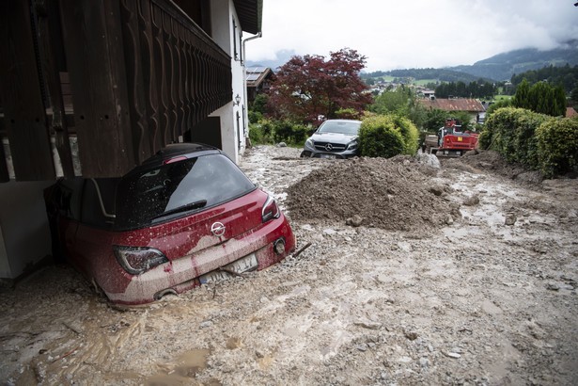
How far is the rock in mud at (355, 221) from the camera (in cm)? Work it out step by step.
Edge pixels: (345, 220), (362, 220)
Actual size ≈ 29.7 cm
Size in pixels = 362 − 345 = 17 px
Focal length ≈ 380 px
Depth = focal length × actual size / size in pixels = 380 × 29.7 / 17 = 663.9 cm
